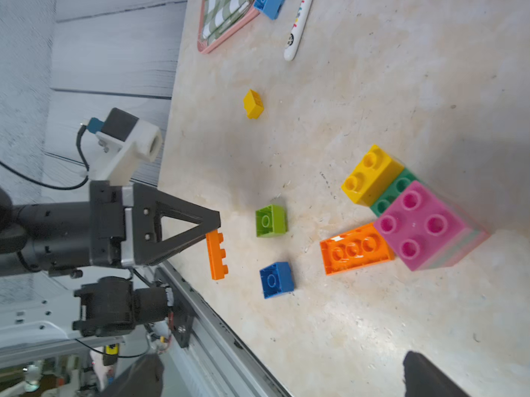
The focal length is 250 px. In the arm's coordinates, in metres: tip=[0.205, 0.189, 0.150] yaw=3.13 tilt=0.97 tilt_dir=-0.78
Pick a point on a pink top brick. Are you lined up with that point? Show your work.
Pink top brick: pixel (419, 226)
Where the gripper would land if lowered straight down: (419, 310)
Error right in the picture ≈ 0.029 m
Error up in the picture ≈ 0.050 m
Picture right, in the arm's axes = (cos(yaw), sin(yaw)) = (cos(3.13), sin(3.13)) = (-1.000, 0.012)
Picture up, in the arm's axes = (-sin(yaw), cos(yaw)) = (-0.012, -1.000)
Move = error right × picture right + error up × picture up = 0.029 × (-1.000, 0.012) + 0.050 × (-0.012, -1.000) = (-0.030, -0.050) m
Goal = tip + move = (0.205, 0.189) + (-0.030, -0.050) = (0.175, 0.139) m
Length of the move = √((-0.030)² + (-0.050)²) = 0.058 m
Lined up (within 0.02 m)? 0.058 ≥ 0.02, so no
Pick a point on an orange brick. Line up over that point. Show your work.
Orange brick: pixel (357, 249)
Where the gripper would land if lowered straight down: (419, 310)
Error right in the picture ≈ -0.044 m
Error up in the picture ≈ 0.042 m
Picture right, in the arm's axes = (cos(yaw), sin(yaw)) = (cos(3.13), sin(3.13)) = (-1.000, 0.012)
Picture up, in the arm's axes = (-sin(yaw), cos(yaw)) = (-0.012, -1.000)
Move = error right × picture right + error up × picture up = -0.044 × (-1.000, 0.012) + 0.042 × (-0.012, -1.000) = (0.043, -0.043) m
Goal = tip + move = (0.205, 0.189) + (0.043, -0.043) = (0.248, 0.146) m
Length of the move = √(0.043² + (-0.043)²) = 0.061 m
Lined up already (within 0.02 m)? 0.061 ≥ 0.02, so no
